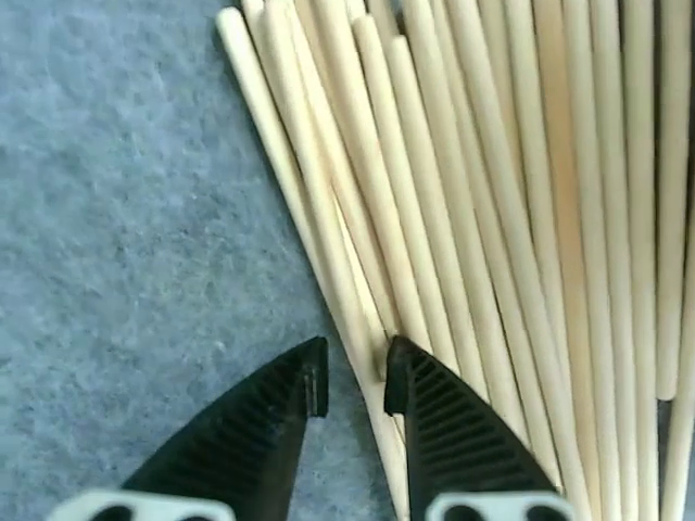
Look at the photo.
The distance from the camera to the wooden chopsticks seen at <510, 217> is 115 millimeters.
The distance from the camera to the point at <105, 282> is 121 millimeters.
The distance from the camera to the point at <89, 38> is 105 millimeters.
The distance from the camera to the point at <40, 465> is 137 millimeters.
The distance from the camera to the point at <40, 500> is 141 millimeters.
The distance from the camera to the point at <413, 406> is 99 millimeters.
